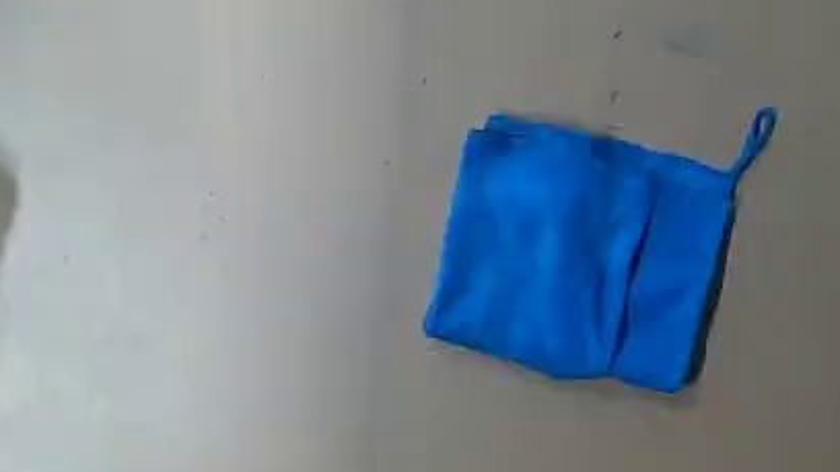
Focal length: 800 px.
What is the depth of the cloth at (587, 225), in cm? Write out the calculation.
Real size ≈ 17.0 cm
Edges: (453, 195), (722, 256)
Size in pixels = sqrt((722 - 453)^2 + (256 - 195)^2) = 276 px
Distance = focal length * real size / size in pixels = 800 * 17.0 / 276 = 49.3 cm
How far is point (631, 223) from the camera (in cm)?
49.1
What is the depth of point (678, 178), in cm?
49.0
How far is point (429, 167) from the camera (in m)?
0.502
